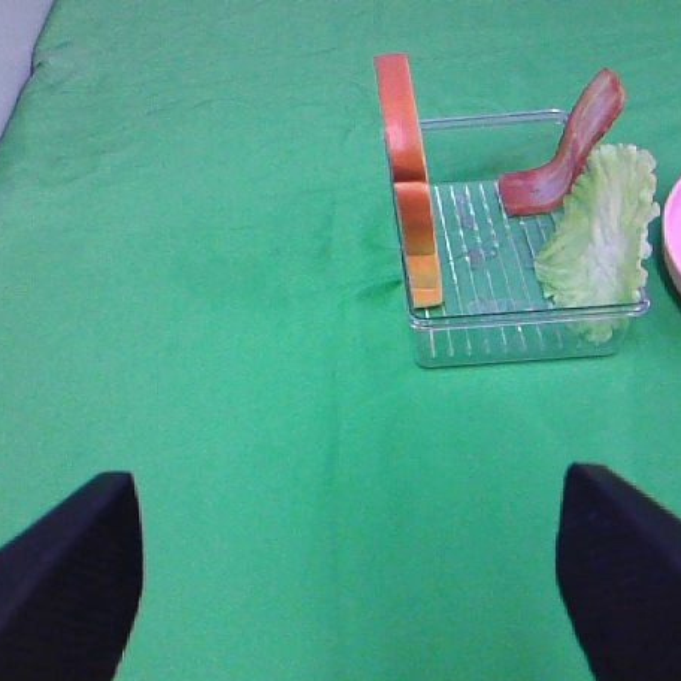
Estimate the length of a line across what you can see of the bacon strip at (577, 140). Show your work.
Physical size ≈ 10.9 cm
Edges: (510, 212), (624, 90)
Size in the image = √((624 − 510)² + (212 − 90)²) = 167 px
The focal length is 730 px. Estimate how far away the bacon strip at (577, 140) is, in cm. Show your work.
Depth = focal length × physical size ÷ size in the image = 730 × 10.9 ÷ 167 = 47.6 cm
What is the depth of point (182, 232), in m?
0.535
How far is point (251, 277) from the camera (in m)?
0.502
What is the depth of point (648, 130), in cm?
58.7
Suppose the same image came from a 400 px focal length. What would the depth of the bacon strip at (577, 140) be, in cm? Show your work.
Depth = focal length × physical size ÷ size in the image = 400 × 10.9 ÷ 167 = 26.1 cm
